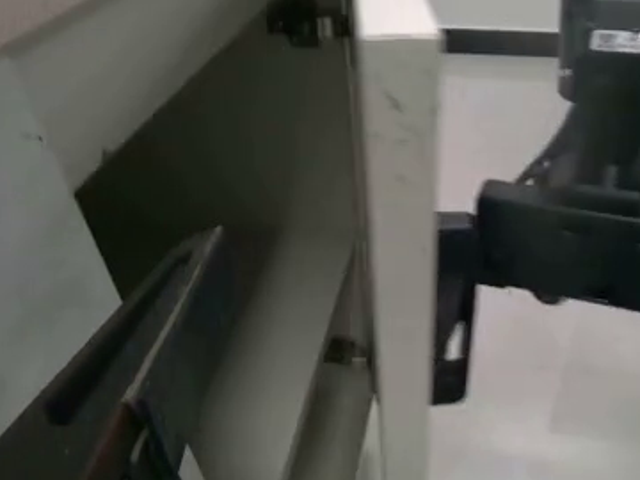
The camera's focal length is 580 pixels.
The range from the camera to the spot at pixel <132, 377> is 9.0 centimetres.
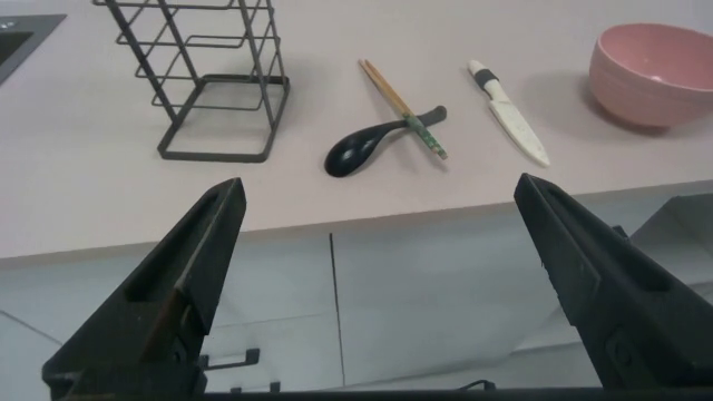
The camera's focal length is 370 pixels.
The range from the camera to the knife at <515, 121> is 43.1 centimetres.
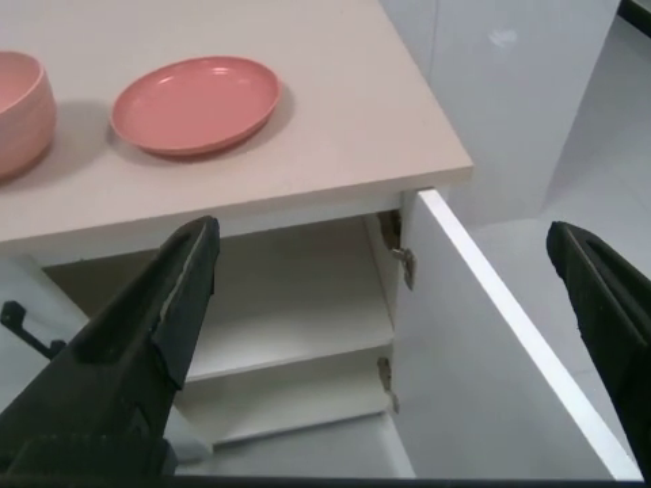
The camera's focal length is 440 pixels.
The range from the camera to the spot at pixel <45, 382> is 7.5 centimetres.
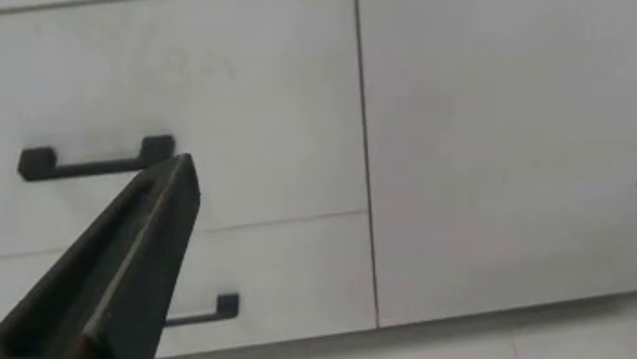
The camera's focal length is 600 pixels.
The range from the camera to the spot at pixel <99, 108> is 41.9 centimetres.
